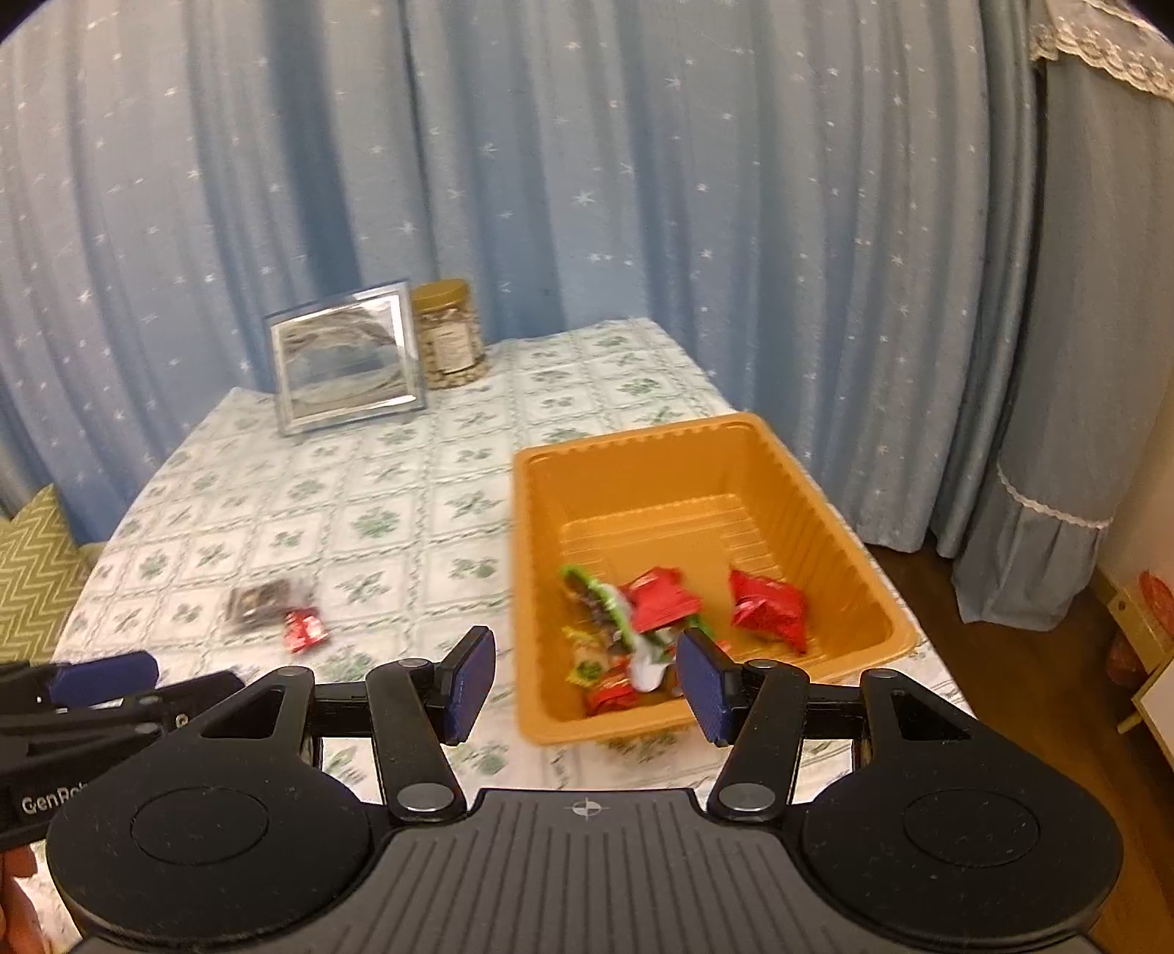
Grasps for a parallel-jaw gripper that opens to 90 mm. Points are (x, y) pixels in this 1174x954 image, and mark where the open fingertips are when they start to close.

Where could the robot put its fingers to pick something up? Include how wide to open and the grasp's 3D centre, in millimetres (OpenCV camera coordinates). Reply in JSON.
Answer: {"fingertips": [[266, 639], [302, 575]], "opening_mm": 76, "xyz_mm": [-258, 83, 417]}

